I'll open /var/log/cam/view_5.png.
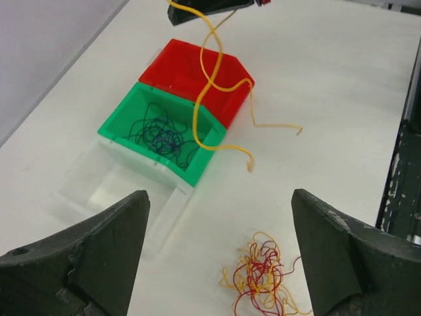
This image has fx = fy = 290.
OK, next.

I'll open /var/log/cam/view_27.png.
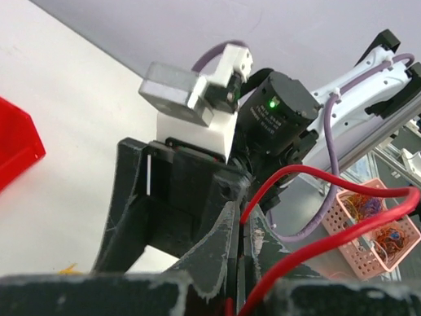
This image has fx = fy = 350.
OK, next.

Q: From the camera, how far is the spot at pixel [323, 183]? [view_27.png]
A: 99.2cm.
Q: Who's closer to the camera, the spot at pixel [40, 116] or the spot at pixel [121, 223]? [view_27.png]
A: The spot at pixel [121, 223].
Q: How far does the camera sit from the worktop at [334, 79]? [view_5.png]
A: 56.5cm.
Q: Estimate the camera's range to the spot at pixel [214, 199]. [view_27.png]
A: 23.7cm.
